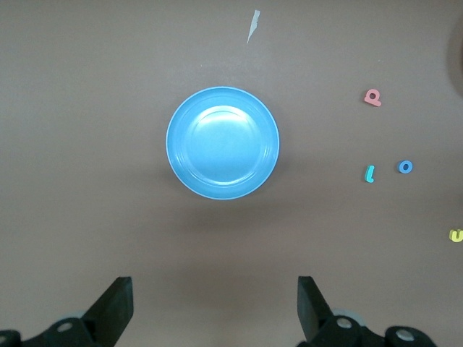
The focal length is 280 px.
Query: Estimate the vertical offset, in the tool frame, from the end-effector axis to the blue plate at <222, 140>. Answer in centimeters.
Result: 9.7 cm up
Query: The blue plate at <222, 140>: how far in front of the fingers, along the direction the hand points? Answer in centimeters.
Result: roughly 35.3 cm
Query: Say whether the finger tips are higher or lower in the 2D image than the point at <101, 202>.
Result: lower
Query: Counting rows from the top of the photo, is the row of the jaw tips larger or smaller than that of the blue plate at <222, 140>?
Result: larger
